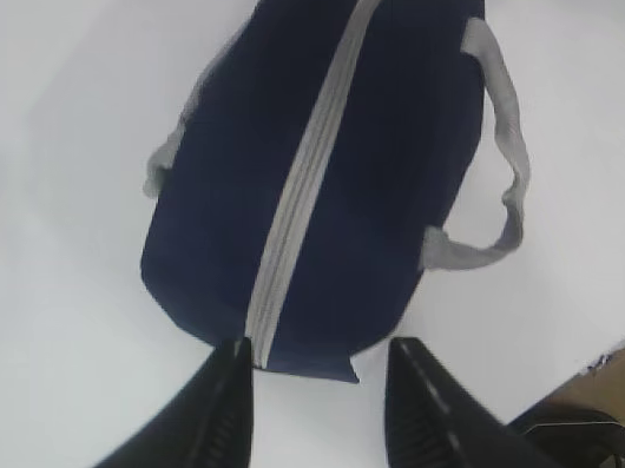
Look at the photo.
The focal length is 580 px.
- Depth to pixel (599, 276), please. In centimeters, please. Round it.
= 46
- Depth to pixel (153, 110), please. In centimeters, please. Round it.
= 50
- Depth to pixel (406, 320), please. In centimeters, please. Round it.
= 45
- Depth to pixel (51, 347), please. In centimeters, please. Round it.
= 45
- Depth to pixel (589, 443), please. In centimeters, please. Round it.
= 103
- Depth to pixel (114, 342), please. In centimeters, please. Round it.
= 46
